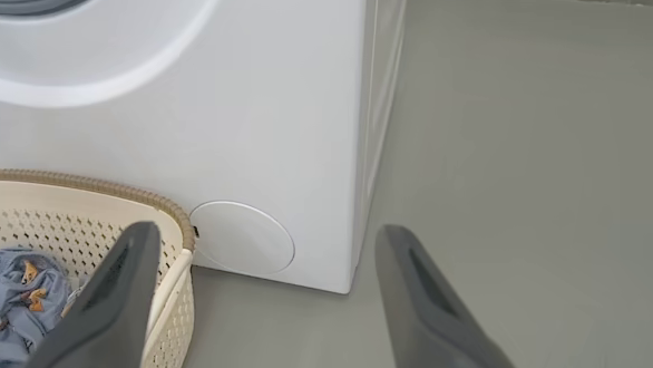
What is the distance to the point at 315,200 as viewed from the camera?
17.44 inches

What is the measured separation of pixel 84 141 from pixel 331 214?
0.22 m

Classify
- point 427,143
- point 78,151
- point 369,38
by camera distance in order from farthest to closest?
point 427,143, point 78,151, point 369,38

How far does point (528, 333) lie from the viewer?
53.0 cm

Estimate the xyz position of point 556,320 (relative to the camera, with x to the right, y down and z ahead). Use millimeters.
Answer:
(205, 123, 542)

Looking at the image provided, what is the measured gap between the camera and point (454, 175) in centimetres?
68.4

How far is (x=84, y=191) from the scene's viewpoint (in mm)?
491

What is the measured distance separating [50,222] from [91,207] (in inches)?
2.20

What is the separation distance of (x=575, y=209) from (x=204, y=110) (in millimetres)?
441

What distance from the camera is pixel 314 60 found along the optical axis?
1.154 ft

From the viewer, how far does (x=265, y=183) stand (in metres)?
0.44

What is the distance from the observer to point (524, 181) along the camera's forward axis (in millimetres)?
681

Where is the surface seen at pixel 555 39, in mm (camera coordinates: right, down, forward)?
(362, -232, 927)

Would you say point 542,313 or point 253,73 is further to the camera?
point 542,313

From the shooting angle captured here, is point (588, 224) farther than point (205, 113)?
Yes

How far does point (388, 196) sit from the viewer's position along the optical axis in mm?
652

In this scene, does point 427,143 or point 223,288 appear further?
point 427,143

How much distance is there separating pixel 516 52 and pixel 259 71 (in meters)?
0.64

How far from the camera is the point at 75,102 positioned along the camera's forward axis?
16.98 inches

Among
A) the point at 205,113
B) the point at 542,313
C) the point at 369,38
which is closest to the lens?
the point at 369,38

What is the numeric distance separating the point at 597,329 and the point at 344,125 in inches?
12.57

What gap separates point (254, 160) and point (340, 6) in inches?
5.91

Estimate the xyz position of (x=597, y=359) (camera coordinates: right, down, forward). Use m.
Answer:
(0.228, 0.148, 0.513)
